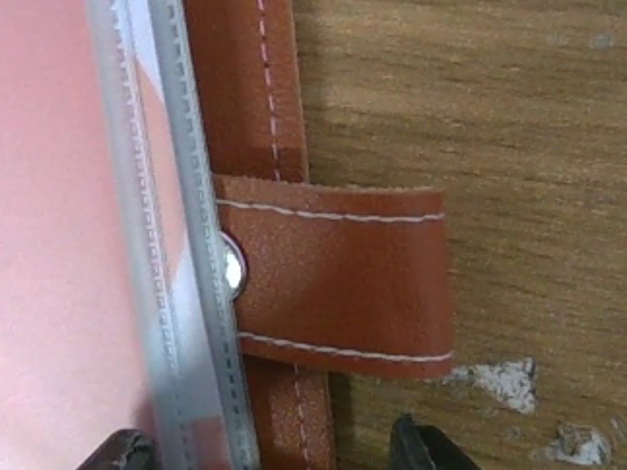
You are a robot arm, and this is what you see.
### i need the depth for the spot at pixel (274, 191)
8.5 centimeters.

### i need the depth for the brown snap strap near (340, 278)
8.6 centimeters.

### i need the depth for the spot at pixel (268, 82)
8.8 centimeters.

